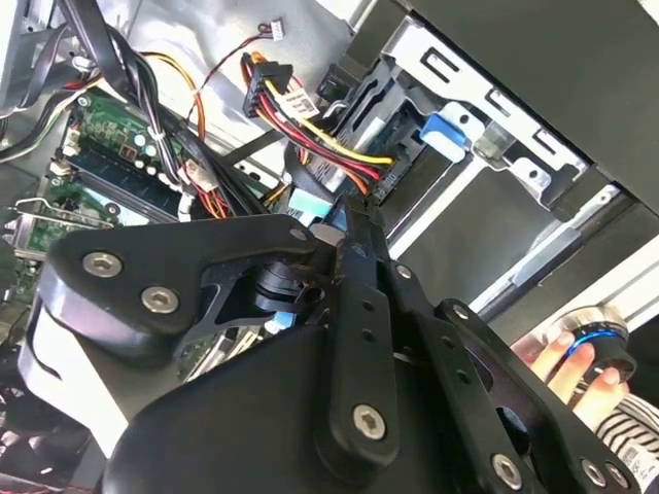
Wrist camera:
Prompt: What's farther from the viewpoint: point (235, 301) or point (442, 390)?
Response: Point (235, 301)

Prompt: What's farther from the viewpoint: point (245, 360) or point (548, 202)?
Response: Point (548, 202)

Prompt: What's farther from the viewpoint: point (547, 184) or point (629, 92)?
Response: Point (547, 184)

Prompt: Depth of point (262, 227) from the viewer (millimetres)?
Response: 108 millimetres

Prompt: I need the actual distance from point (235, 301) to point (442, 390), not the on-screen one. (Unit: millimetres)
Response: 56 millimetres

